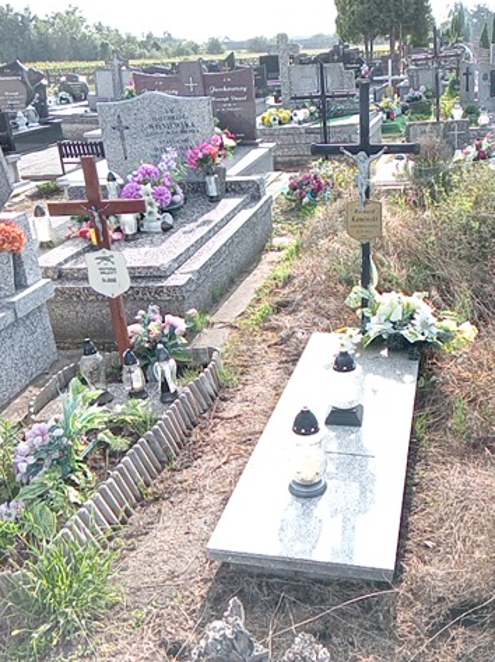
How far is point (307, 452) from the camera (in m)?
2.34
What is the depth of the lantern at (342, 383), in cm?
295.3
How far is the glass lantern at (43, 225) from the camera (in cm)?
507.1
